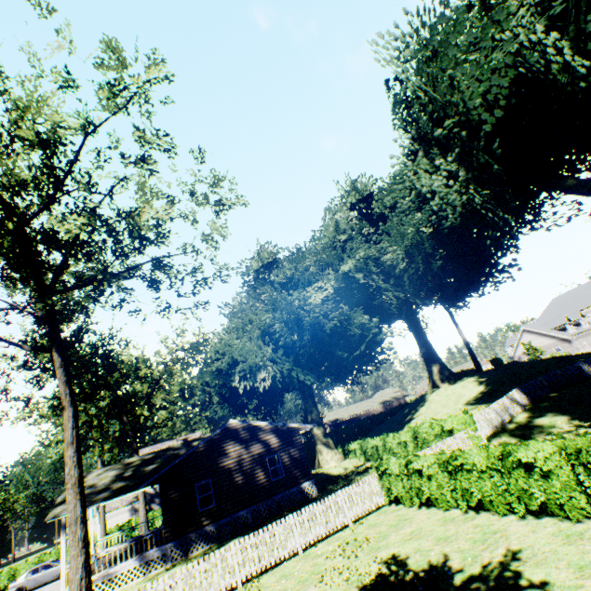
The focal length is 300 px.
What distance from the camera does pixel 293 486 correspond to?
70.5ft

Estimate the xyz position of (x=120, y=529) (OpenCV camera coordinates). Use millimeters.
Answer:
(-20602, 27513, 35124)

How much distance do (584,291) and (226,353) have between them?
67.0 m

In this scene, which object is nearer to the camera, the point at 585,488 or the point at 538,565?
the point at 538,565

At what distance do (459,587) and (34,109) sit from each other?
1934 centimetres

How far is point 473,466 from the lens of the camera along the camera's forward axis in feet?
32.3

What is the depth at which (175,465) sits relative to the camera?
1976cm

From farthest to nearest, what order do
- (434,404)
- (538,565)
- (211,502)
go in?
(434,404)
(211,502)
(538,565)

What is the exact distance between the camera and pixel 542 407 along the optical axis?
64.5ft

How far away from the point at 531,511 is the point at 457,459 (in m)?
2.19

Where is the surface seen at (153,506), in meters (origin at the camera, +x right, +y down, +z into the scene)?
(-22.96, 34.08, 48.10)

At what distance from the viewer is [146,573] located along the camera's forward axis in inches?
664

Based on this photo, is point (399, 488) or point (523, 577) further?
point (399, 488)

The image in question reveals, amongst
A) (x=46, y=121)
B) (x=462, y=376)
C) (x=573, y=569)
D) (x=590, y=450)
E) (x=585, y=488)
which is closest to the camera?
(x=573, y=569)

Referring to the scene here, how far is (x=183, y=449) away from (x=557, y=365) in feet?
116

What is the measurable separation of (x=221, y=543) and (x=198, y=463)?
4.75 meters

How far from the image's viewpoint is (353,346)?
30407 mm

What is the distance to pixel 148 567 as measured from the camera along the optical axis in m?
18.8

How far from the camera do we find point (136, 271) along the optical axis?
646 inches

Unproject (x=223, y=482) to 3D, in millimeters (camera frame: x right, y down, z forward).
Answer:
(-4849, 12673, 20207)

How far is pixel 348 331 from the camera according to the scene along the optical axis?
2781cm

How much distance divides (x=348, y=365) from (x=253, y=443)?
17.1 m

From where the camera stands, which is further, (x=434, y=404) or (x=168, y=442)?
(x=168, y=442)
